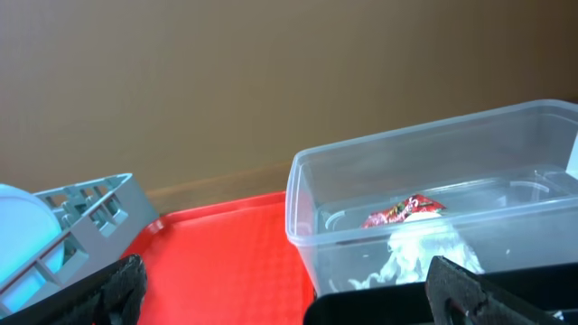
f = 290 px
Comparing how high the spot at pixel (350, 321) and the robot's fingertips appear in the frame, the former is lower.
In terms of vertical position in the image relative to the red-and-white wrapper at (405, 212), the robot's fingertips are further down.
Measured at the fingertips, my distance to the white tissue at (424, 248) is 0.180 metres.
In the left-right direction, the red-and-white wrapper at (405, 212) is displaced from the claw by 0.148 metres right.
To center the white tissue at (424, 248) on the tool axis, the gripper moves 0.110 metres right and 0.088 metres down.
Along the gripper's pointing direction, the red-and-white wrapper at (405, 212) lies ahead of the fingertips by 0.235 metres.
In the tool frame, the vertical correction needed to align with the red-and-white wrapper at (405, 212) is 0.138 metres down.
